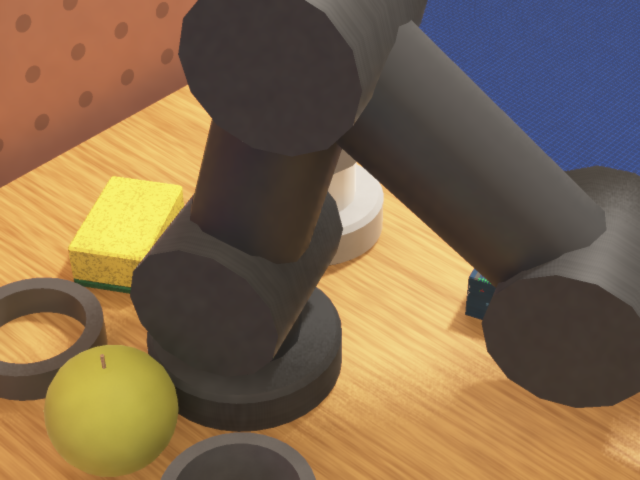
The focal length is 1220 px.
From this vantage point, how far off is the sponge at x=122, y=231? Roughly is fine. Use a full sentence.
Seen from the camera, the sponge at x=122, y=231 lies at a depth of 907 mm.
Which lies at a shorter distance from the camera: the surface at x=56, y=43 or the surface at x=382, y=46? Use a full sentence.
Between the surface at x=56, y=43 and the surface at x=382, y=46, the one that comes first in depth is the surface at x=382, y=46.
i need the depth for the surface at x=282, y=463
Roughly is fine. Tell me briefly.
The depth of the surface at x=282, y=463 is 731 mm.
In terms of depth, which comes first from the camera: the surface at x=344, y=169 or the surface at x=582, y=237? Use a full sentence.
Comparing how far the surface at x=344, y=169 and the surface at x=582, y=237 are from the camera, the nearer is the surface at x=582, y=237.
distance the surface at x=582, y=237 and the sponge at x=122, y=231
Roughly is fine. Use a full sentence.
The segment joining the surface at x=582, y=237 and the sponge at x=122, y=231 has a length of 366 mm.
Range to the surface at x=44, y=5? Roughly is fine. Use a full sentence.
In camera coordinates, the surface at x=44, y=5 has a depth of 1003 mm.
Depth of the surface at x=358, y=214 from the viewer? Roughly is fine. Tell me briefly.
The surface at x=358, y=214 is at a depth of 924 mm.
